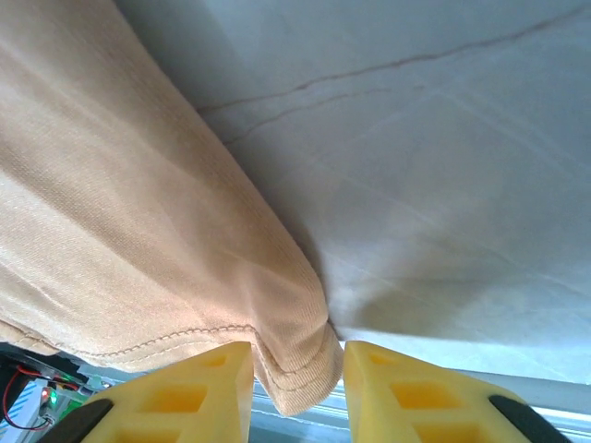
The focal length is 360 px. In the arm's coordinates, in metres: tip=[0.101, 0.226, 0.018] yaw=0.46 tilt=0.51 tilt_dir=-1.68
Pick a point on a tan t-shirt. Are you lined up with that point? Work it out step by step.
Tan t-shirt: pixel (138, 232)
Spot straight below the gripper: (297, 359)
Offset right in the image ≈ -0.035 m
Offset up in the image ≈ 0.034 m
Image right, in the arm's axes = (cos(yaw), sin(yaw)) = (cos(0.46), sin(0.46)) = (0.896, 0.444)
Image up, in the arm's axes = (-sin(yaw), cos(yaw)) = (-0.444, 0.896)
Move = offset right * image right + offset up * image up = -0.035 * (0.896, 0.444) + 0.034 * (-0.444, 0.896) = (-0.046, 0.015) m
New position = tip + move = (0.101, 0.226) + (-0.046, 0.015) = (0.055, 0.241) m
Length of the move = sqrt((-0.046)^2 + 0.015^2) = 0.048 m
Lined up (within 0.02 m)? 0.048 >= 0.02, so no
